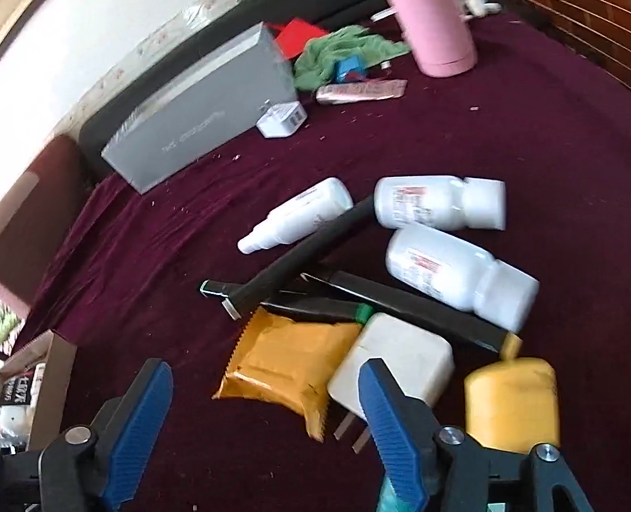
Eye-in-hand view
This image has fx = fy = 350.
Question: Depth reading at the point at [466, 14] (cm)?
Answer: 36.3 cm

Question: From where this photo was taken, how far away is the spray bottle @ [301, 214] (cm)?
Answer: 25.1 cm

Question: Estimate depth: the point at [312, 176]. Measure in cm.
Answer: 32.0 cm

